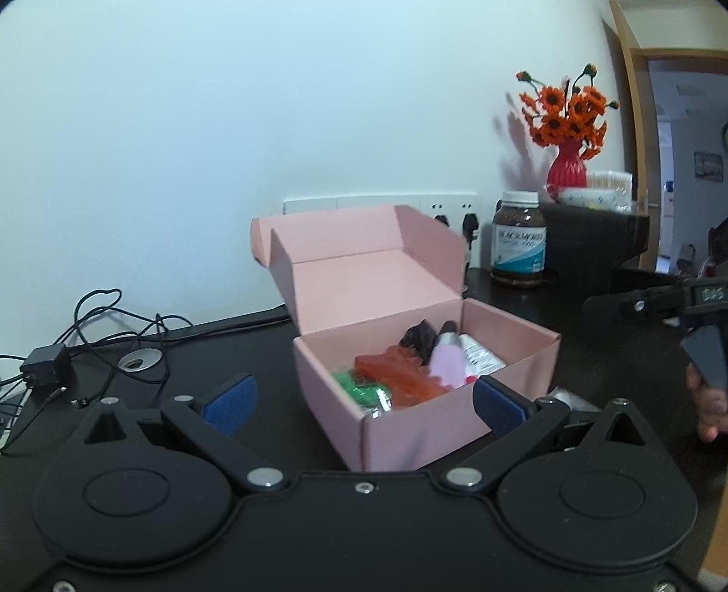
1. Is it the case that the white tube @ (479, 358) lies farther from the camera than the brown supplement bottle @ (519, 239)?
no
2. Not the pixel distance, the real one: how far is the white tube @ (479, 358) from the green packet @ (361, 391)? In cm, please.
11.8cm
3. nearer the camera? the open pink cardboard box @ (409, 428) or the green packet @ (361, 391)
the open pink cardboard box
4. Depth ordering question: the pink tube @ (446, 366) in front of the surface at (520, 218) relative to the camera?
yes
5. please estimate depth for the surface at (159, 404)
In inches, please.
10.3in
